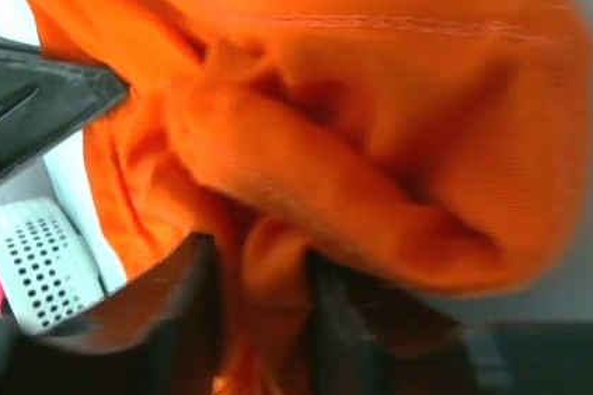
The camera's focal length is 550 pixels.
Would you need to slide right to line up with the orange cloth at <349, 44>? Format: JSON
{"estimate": true}
